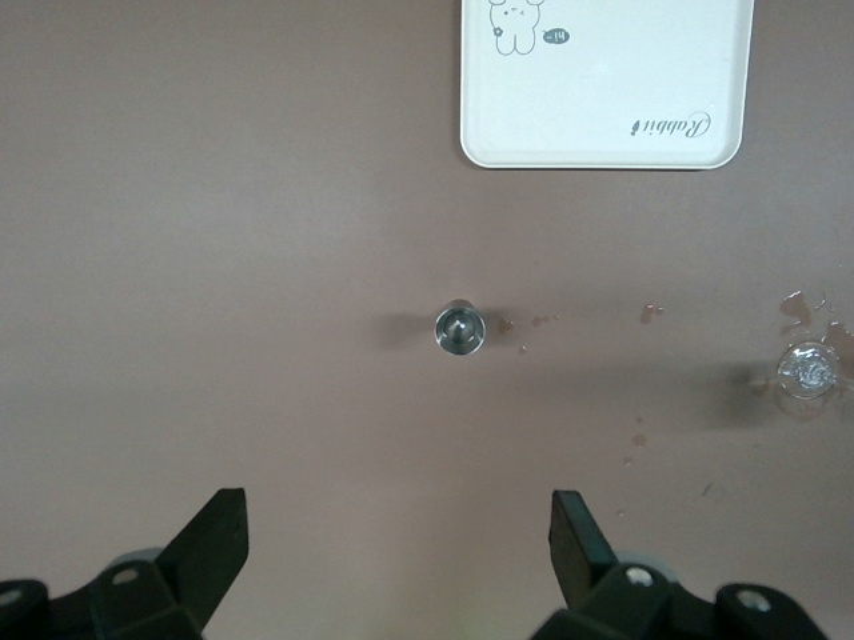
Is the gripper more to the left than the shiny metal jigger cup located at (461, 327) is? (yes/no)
yes
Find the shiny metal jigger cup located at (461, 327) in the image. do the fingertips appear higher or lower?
The fingertips are lower in the image.
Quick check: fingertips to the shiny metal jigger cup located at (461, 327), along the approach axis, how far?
384mm ahead.
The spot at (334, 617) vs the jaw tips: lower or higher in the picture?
The spot at (334, 617) is lower in the picture.
